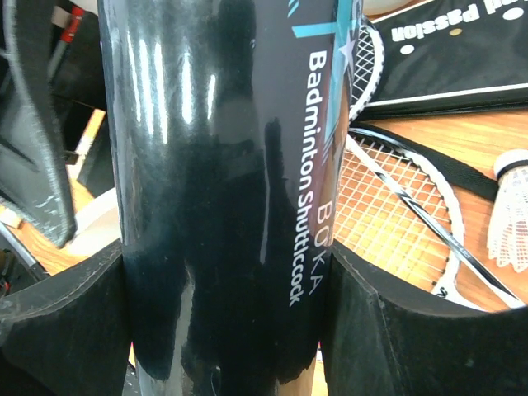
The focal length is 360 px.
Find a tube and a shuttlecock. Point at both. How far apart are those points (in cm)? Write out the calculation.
Tube: pixel (228, 92), depth ~ 7.2 cm
Shuttlecock: pixel (522, 218), depth ~ 19.3 cm
Difference in the image plane ~ 16.6 cm
Depth difference = 19.3 - 7.2 = 12.1 cm
Distance = sqrt(difference in the image plane**2 + depth difference**2) = sqrt(16.6**2 + 12.1**2) = 20.5 cm
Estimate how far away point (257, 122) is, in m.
0.075
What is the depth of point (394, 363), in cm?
6.5
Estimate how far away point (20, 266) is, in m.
0.478
